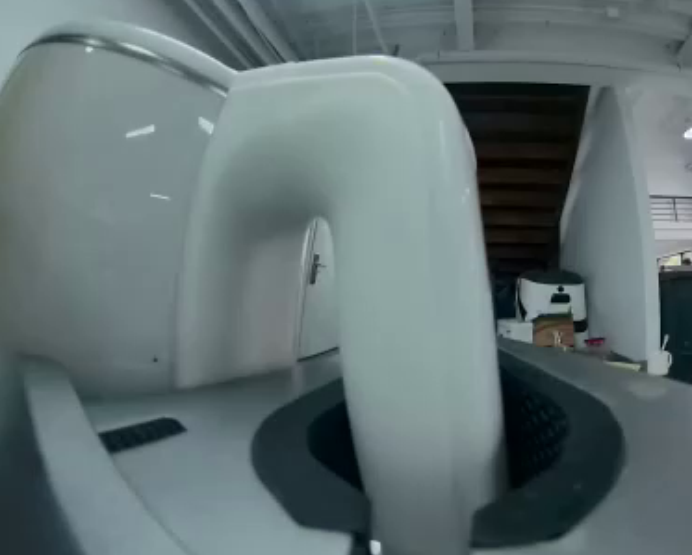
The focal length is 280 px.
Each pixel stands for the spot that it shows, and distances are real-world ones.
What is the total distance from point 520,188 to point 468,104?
105.5 centimetres

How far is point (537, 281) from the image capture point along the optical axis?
1.93 m

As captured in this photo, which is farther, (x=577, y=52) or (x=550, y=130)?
(x=550, y=130)

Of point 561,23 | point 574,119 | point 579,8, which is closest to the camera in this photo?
point 579,8

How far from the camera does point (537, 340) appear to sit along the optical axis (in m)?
1.68

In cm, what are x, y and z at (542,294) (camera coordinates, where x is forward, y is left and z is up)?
(187.6, -151.2, -20.5)

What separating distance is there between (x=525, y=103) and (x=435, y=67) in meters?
0.84

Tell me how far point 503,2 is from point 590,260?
215.0cm

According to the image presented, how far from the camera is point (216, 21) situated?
4.995ft

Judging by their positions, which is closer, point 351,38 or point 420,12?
point 420,12

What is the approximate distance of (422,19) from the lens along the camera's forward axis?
1.34m

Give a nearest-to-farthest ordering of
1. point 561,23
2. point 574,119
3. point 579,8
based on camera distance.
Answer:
point 579,8
point 561,23
point 574,119

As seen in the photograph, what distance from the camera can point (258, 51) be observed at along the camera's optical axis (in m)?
1.68

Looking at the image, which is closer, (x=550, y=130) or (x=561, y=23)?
(x=561, y=23)

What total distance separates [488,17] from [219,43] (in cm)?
199.0

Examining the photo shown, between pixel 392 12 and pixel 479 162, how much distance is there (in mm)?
1550

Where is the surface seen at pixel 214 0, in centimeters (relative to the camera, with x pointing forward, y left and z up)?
(128.6, 101.2, 162.1)

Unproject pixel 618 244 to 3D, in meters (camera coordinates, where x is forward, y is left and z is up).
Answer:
(1.297, -1.794, 0.126)

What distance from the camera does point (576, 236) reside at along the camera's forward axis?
210.0cm

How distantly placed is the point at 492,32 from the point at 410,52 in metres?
0.65

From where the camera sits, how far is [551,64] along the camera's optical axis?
1106mm

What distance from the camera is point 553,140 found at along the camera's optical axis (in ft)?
5.81

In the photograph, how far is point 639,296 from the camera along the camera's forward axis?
109.0cm
